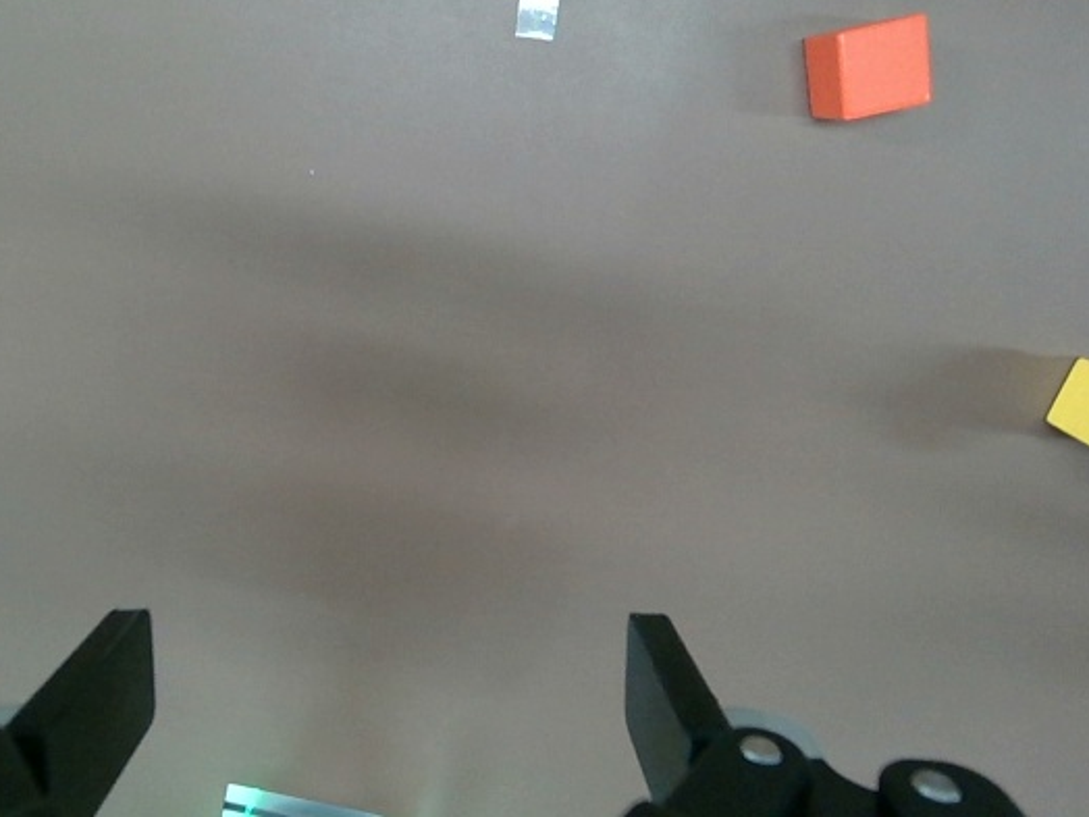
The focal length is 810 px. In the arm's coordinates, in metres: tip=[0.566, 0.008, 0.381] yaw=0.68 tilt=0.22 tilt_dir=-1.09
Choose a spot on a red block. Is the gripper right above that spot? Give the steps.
Red block: at (867, 69)
Going straight down, the gripper lands at: (452, 243)
Error right in the picture ≈ 0.238 m
Error up in the picture ≈ 0.107 m
Picture right, in the arm's axes = (cos(yaw), sin(yaw)) = (cos(0.68), sin(0.68)) = (0.778, 0.629)
Picture up, in the arm's axes = (-sin(yaw), cos(yaw)) = (-0.629, 0.778)
Move = error right × picture right + error up × picture up = 0.238 × (0.778, 0.629) + 0.107 × (-0.629, 0.778) = (0.118, 0.233) m
New position = tip + move = (0.566, 0.008) + (0.118, 0.233) = (0.684, 0.241) m
Length of the move = √(0.118² + 0.233²) = 0.261 m
Lined up (within 0.02 m)? 0.261 ≥ 0.02, so no
